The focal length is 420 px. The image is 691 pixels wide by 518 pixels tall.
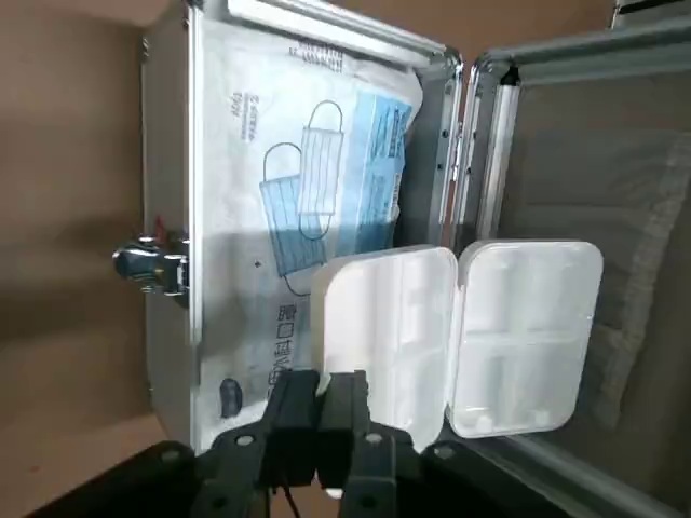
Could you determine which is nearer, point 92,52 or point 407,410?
point 407,410

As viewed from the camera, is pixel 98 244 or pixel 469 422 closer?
pixel 469 422

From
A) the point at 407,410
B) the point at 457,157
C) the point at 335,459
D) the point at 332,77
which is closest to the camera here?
the point at 335,459

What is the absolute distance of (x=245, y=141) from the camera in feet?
0.68

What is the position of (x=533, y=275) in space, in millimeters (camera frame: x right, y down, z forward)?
(91, 6, 205)

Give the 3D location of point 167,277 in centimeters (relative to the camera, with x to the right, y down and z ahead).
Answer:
(-7.8, 0.6, 17.9)

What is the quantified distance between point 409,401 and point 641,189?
0.525ft

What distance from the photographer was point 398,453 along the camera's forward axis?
0.10 m

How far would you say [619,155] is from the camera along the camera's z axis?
22.1cm

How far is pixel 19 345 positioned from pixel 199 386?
0.447 ft

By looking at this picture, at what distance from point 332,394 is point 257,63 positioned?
0.517ft

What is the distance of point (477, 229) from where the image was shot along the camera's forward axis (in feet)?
0.91

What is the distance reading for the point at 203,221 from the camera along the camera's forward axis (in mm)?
208

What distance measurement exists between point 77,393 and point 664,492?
351 mm

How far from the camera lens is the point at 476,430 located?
0.735 ft

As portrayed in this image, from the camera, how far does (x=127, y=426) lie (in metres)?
0.30

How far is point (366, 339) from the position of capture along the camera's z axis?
177 mm

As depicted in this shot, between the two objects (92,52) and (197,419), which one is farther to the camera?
(92,52)

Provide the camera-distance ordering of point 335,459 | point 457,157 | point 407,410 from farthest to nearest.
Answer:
1. point 457,157
2. point 407,410
3. point 335,459

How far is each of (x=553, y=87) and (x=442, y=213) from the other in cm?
9.8

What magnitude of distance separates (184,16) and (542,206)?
21.4 cm

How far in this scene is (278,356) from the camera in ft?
0.85

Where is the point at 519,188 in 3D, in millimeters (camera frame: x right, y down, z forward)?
(109, -48, 266)
